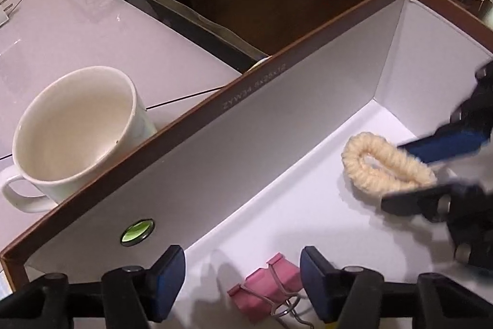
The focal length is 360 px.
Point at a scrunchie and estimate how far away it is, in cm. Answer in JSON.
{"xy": [363, 169], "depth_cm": 18.1}
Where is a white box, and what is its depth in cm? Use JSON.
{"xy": [297, 92], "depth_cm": 17.0}
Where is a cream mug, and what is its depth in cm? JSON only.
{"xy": [77, 135], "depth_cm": 20.6}
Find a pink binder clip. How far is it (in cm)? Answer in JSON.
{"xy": [266, 287], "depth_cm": 19.7}
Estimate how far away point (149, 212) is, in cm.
15.8
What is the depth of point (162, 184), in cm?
14.9
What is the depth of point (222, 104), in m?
0.138
